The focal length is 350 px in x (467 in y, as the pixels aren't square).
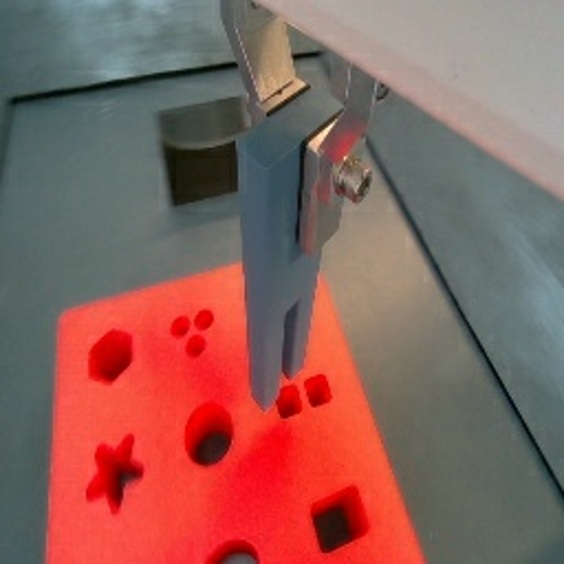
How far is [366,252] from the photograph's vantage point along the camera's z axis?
16.09 inches

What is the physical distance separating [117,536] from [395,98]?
1.641 ft

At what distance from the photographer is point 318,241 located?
0.148 m

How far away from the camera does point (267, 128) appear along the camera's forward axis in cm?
12.4

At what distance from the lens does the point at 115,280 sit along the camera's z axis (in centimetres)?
37.4

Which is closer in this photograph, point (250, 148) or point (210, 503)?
point (250, 148)

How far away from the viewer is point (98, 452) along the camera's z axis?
0.245 meters

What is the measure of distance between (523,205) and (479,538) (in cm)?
24.6

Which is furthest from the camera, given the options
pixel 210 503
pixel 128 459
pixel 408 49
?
pixel 128 459

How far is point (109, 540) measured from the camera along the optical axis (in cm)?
21.9

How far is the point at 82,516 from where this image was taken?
0.225 m

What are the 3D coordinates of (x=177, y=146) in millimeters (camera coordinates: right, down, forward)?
(-109, -115, 383)

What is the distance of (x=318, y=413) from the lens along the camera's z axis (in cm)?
26.4

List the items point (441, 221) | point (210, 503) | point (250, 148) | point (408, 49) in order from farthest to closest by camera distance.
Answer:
point (441, 221) > point (210, 503) > point (250, 148) > point (408, 49)

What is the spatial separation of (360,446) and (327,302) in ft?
0.320

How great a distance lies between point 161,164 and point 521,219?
1.402 ft

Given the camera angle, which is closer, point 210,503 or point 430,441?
point 210,503

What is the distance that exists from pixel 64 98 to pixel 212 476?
20.02 inches

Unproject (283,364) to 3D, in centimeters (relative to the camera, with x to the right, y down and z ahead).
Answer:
(0.5, 4.0, 23.0)

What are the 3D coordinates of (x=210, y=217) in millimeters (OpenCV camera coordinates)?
(-80, -62, 424)

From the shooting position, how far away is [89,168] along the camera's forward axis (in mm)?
454

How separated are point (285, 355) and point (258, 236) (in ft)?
0.324

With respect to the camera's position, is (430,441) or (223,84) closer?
(430,441)
